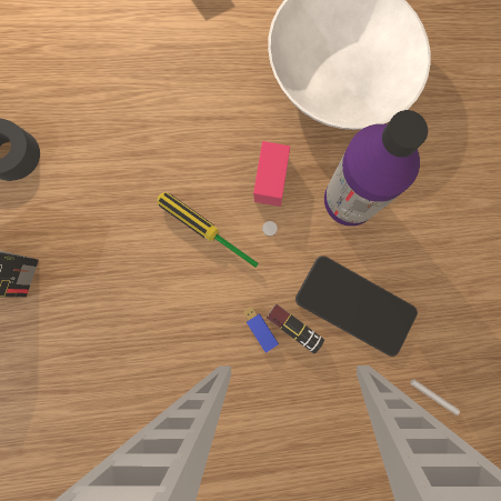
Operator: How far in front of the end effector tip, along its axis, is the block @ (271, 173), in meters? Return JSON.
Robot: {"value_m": 0.235}
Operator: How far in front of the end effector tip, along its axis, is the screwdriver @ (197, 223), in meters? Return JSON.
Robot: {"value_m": 0.220}
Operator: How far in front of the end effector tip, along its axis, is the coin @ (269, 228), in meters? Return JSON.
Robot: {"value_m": 0.241}
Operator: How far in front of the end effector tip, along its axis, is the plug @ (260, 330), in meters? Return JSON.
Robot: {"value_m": 0.191}
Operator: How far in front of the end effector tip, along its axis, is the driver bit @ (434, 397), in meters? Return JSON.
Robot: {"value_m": 0.182}
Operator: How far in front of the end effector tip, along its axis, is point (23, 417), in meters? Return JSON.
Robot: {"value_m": 0.148}
